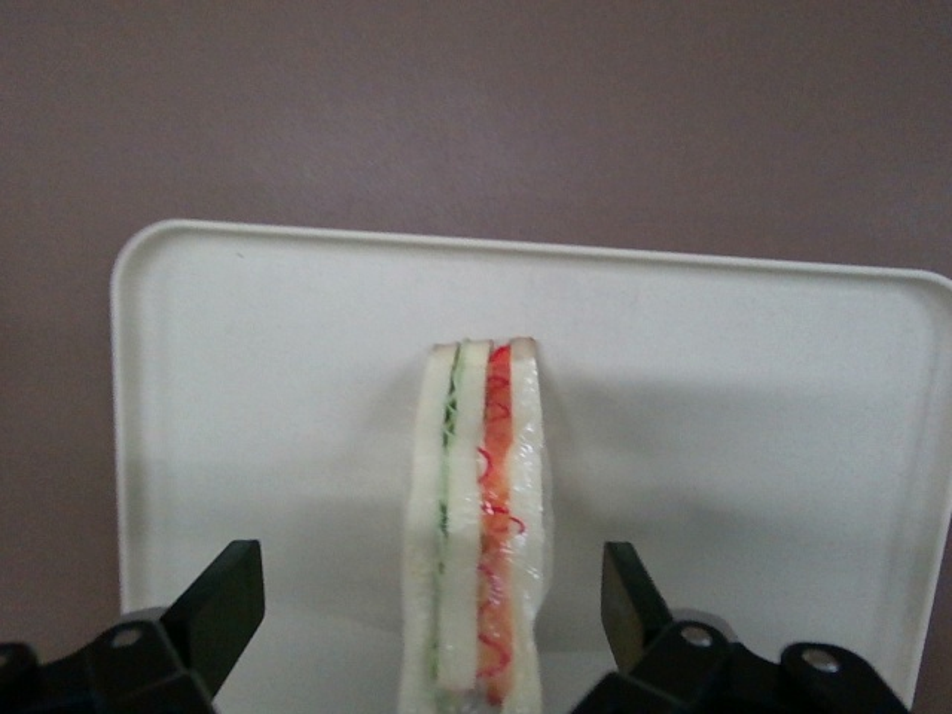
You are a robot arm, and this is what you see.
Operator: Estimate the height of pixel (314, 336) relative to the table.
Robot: Its height is 0 millimeters.
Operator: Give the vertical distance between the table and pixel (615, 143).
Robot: It's 0 millimeters up.
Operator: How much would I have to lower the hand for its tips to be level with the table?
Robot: The drop is 104 millimeters.
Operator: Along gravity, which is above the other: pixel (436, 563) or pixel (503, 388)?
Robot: Pixel (436, 563) is higher.
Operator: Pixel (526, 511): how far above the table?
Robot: Its height is 67 millimeters.
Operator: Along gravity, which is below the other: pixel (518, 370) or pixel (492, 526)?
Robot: Pixel (518, 370) is lower.
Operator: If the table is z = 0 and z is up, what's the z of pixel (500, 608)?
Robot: Its height is 78 millimeters.
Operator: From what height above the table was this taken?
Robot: The camera is at 258 millimeters.
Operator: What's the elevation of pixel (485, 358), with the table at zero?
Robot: It's 23 millimeters up.
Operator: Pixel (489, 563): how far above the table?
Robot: It's 73 millimeters up.
